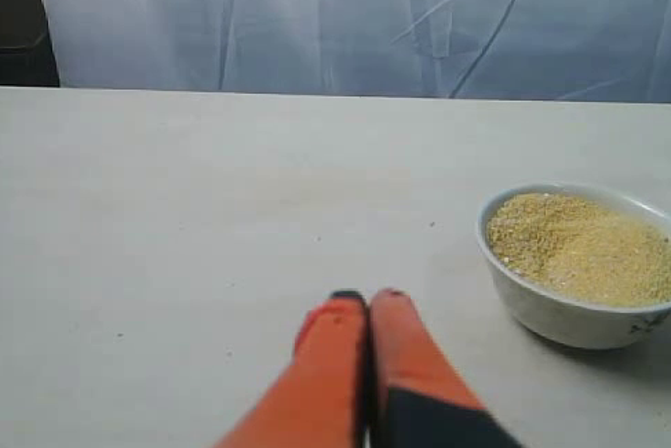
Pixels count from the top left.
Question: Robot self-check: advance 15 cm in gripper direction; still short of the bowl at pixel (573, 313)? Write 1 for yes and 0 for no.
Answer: 1

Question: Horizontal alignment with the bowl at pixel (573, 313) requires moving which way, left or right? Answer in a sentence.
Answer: I'm going with right.

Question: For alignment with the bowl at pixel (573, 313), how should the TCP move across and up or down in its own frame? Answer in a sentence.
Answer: It's 10.9 cm to the right and 13.0 cm down.

